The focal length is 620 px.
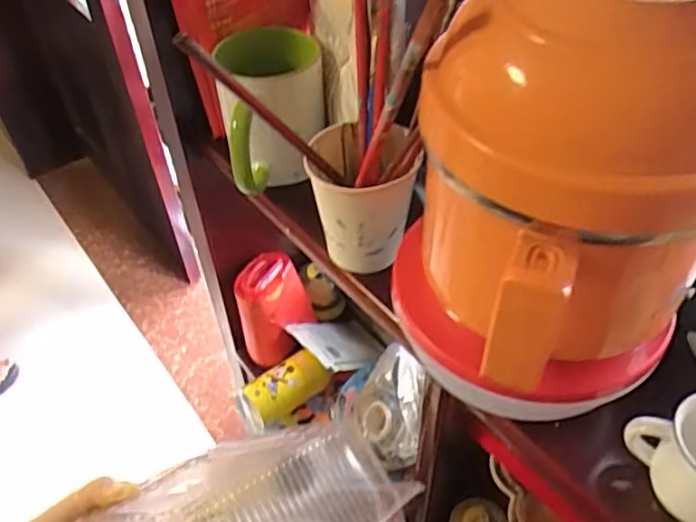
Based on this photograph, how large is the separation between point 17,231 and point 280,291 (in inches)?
66.07

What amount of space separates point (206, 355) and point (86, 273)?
0.509 m

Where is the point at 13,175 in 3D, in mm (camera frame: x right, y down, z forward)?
(-1175, -300, 2190)

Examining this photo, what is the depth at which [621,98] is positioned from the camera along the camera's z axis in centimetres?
21.5

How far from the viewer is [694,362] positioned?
380 mm

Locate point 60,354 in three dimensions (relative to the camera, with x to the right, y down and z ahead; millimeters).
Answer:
(-817, 266, 1773)

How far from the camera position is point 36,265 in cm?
193.2

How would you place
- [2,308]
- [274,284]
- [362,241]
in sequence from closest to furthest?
[362,241] < [274,284] < [2,308]

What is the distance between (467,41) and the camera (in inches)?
9.50

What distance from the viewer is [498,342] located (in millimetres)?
245

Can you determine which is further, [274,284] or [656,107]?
[274,284]

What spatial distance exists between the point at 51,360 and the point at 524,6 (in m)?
1.832

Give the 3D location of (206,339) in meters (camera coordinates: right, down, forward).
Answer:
(-0.387, 0.214, 1.708)

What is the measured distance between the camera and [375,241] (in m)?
0.413

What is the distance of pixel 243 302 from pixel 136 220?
1509 millimetres

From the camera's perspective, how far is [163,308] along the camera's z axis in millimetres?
1784

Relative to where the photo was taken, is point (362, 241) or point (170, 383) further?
point (170, 383)

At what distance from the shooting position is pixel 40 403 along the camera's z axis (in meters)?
1.750

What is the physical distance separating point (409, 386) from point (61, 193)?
194.3cm

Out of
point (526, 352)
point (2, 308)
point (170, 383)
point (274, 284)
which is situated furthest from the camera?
point (2, 308)

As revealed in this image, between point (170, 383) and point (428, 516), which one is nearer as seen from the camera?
point (428, 516)

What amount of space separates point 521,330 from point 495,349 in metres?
0.017

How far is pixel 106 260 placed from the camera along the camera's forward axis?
1904 mm
